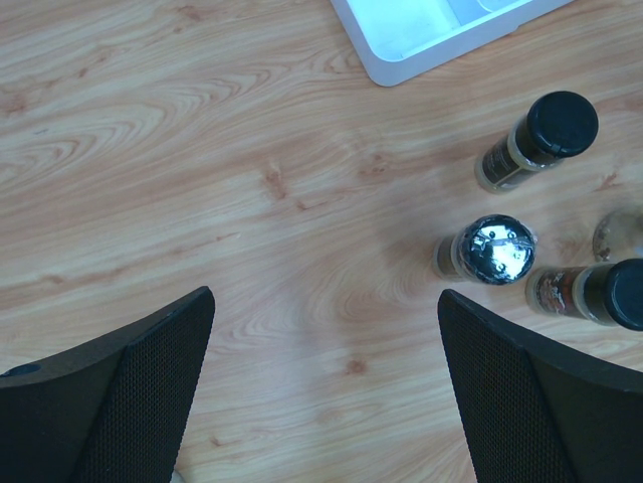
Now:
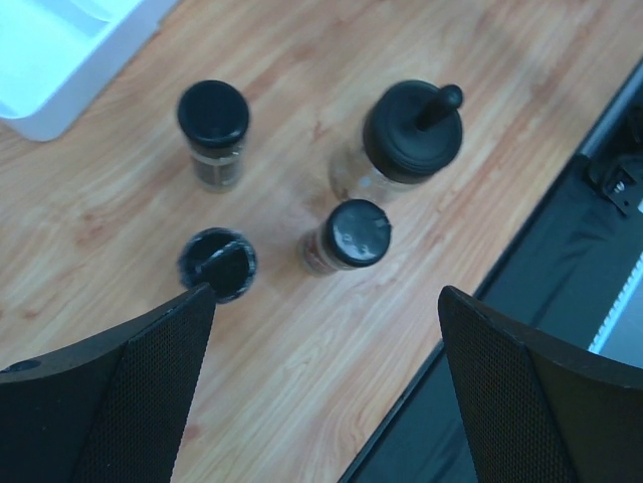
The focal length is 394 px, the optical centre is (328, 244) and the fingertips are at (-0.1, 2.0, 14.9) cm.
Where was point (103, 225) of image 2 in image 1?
[385, 170]
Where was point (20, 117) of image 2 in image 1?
[386, 60]
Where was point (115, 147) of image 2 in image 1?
[425, 113]
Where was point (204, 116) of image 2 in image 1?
[555, 121]
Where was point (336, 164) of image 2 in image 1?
[611, 221]
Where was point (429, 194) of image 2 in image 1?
out of view
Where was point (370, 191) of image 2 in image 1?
out of view
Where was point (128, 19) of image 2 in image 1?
[505, 15]
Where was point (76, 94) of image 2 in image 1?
[428, 59]
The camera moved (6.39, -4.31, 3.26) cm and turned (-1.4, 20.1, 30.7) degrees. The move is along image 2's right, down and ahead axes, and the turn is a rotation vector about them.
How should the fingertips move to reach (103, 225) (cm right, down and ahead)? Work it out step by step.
In image 1: (385, 170)
Lens distortion: small
Corrected for the turn = (385, 170) rotated by (1.4, -20.1, -30.7) degrees = (201, 176)
Disparity in x = 201 - 103 = 98 px
Pixels from centre = 201 - 328 = -127 px
Depth = (focal length · move right - pixels from centre · move ahead) / disparity = (394 · 6.39 - (-127) · 3.26) / 98 = (2517.66 - (-414.02)) / 98 = 2931.68 / 98 = 29.9 cm
Right of the camera = (x - centre x) · depth / focal length = (103 - 328) · 29.9 / 394 = -17.1 cm
Down from the camera = (y - centre y) · depth / focal length = (225 - 244) · 29.9 / 394 = -1.4 cm
From the fingertips = (right, down, depth) - fingertips = (-17.1, -1.4, 29.9) - (-0.1, 2.0, 14.9) = (-17.0, -3.4, 15.0) cm
Between the fingers? no
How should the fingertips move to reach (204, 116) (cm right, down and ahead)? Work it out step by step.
In image 1: (555, 121)
Lens distortion: small
Corrected for the turn = (555, 121) rotated by (1.4, -20.1, -30.7) degrees = (318, 66)
Disparity in x = 318 - 204 = 114 px
Pixels from centre = 318 - 328 = -10 px
Depth = (focal length · move right - pixels from centre · move ahead) / disparity = (394 · 6.39 - (-10) · 3.26) / 114 = (2517.66 - (-32.6)) / 114 = 2550.26 / 114 = 22.4 cm
Right of the camera = (x - centre x) · depth / focal length = (204 - 328) · 22.4 / 394 = -7.0 cm
Down from the camera = (y - centre y) · depth / focal length = (116 - 244) · 22.4 / 394 = -7.3 cm
From the fingertips = (right, down, depth) - fingertips = (-7.0, -7.3, 22.4) - (-0.1, 2.0, 14.9) = (-6.9, -9.3, 7.5) cm
Between the fingers? no
